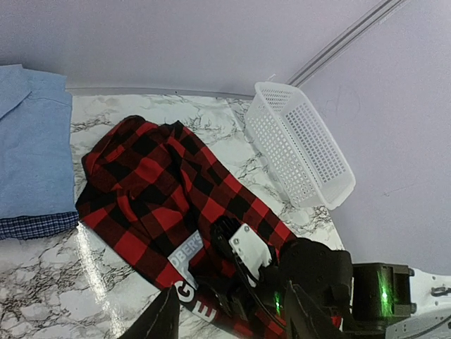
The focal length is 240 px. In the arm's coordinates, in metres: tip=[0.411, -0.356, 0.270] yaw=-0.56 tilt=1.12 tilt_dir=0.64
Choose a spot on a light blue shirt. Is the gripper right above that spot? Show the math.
Light blue shirt: at (36, 169)
Spot straight below the gripper: (121, 298)
Error right in the image ≈ -0.141 m
Error up in the image ≈ 0.114 m
Image right, in the arm's axes = (cos(yaw), sin(yaw)) = (cos(-0.56), sin(-0.56)) = (0.847, -0.531)
Image up, in the arm's axes = (-sin(yaw), cos(yaw)) = (0.531, 0.847)
Move = error right * image right + error up * image up = -0.141 * (0.847, -0.531) + 0.114 * (0.531, 0.847) = (-0.059, 0.171) m
New position = tip + move = (0.411, -0.356) + (-0.059, 0.171) = (0.352, -0.185) m
Distance to move = sqrt((-0.059)^2 + 0.171^2) = 0.181 m
Lined up (within 0.02 m)? 0.181 >= 0.02, so no
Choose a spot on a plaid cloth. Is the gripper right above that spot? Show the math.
Plaid cloth: at (49, 227)
Spot straight below the gripper: (121, 298)
Error right in the image ≈ -0.111 m
Error up in the image ≈ 0.064 m
Image right, in the arm's axes = (cos(yaw), sin(yaw)) = (cos(-0.56), sin(-0.56)) = (0.847, -0.531)
Image up, in the arm's axes = (-sin(yaw), cos(yaw)) = (0.531, 0.847)
Move = error right * image right + error up * image up = -0.111 * (0.847, -0.531) + 0.064 * (0.531, 0.847) = (-0.060, 0.113) m
New position = tip + move = (0.411, -0.356) + (-0.060, 0.113) = (0.351, -0.243) m
Distance to move = sqrt((-0.060)^2 + 0.113^2) = 0.128 m
Lined up (within 0.02 m)? 0.128 >= 0.02, so no
